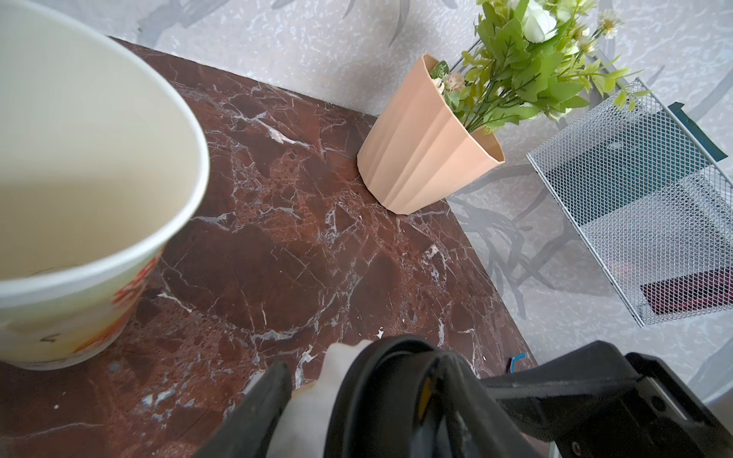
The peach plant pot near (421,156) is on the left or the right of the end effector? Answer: right
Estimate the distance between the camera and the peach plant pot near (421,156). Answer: 36.7 cm
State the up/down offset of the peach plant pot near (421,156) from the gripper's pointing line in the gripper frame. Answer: 0.7 cm up
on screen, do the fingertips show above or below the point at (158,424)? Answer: above
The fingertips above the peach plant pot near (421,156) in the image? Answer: no
